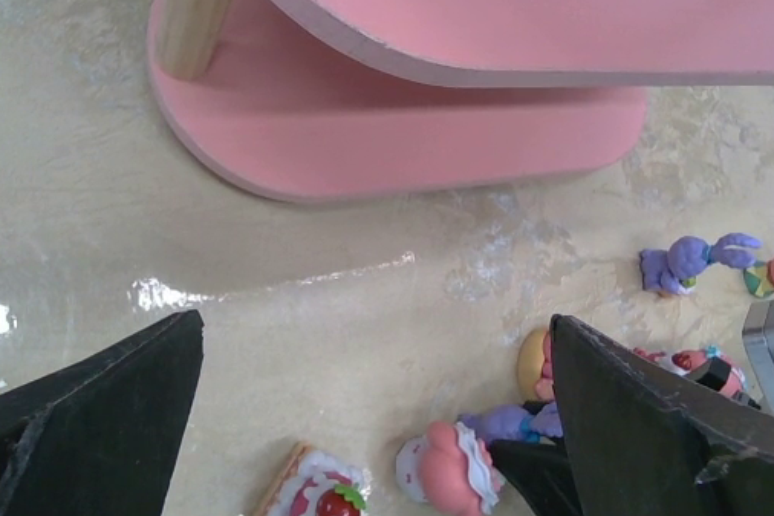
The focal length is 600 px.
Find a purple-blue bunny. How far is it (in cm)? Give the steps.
Location: (669, 273)
Endpoints: (643, 278), (757, 242)
Size in the image = sqrt((757 - 643)**2 + (278 - 242)**2) = 120 px
True size ~ 8.9 cm
Distance = focal length * true size / size in the image = 600 * 8.9 / 120 = 44.5 cm
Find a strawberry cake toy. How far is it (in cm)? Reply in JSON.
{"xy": [309, 512], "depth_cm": 28.3}
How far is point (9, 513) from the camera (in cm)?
7.6
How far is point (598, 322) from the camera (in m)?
0.46
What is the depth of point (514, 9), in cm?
22.4
